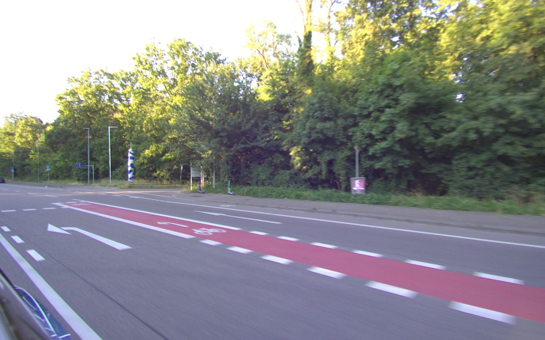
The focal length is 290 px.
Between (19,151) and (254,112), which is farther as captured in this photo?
(19,151)

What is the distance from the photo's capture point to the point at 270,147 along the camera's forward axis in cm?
2225

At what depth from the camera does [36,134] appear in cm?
7403

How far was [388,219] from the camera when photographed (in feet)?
35.2

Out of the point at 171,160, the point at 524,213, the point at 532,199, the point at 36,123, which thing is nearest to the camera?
the point at 524,213

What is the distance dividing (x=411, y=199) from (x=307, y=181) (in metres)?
7.30

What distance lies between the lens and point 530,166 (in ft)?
41.0

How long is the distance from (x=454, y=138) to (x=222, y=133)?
1437cm

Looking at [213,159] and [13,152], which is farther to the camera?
[13,152]

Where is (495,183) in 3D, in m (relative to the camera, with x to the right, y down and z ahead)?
(9.61, 0.56, 12.48)

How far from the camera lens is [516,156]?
11.8 meters

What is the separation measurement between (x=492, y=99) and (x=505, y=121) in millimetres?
952

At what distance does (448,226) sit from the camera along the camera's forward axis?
30.0 ft

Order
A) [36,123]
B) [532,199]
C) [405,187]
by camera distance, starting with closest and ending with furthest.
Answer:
[532,199] < [405,187] < [36,123]

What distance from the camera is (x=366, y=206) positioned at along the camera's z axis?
13710 millimetres

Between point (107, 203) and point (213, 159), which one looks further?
point (213, 159)

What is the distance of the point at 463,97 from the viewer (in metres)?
13.0

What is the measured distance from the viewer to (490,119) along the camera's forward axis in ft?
37.5

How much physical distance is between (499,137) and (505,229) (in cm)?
590

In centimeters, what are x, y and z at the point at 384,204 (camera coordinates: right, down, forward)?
(545, 162, 1404)

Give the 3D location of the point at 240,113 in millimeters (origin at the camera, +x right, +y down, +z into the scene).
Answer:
(-2532, -4349, 22640)

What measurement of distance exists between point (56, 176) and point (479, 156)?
71792 millimetres

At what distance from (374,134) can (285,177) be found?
8474mm
